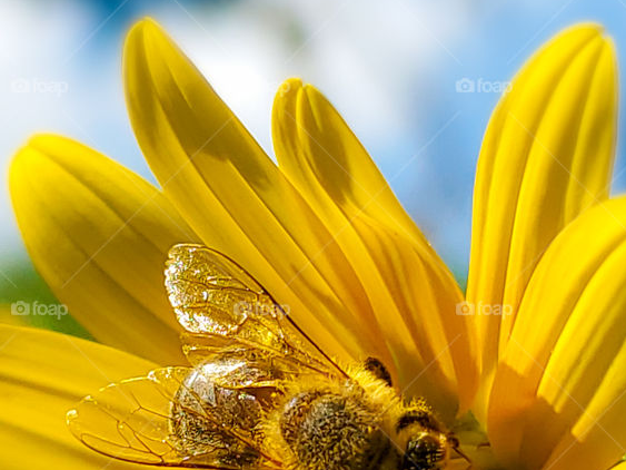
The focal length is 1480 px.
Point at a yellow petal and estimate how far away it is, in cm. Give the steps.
Location: (539, 172)
Endpoints: (483, 369), (589, 25)
Apparent size = √((589 − 483)² + (369 − 25)²) = 360 px
Physical size ≈ 1.4 cm
Distance from the camera = focal length × physical size / apparent size = 1480 × 1.4 / 360 = 5.8 cm
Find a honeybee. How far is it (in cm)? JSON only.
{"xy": [271, 414], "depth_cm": 6.2}
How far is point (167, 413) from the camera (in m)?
0.064
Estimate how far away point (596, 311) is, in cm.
5.4
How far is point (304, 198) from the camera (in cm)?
6.2
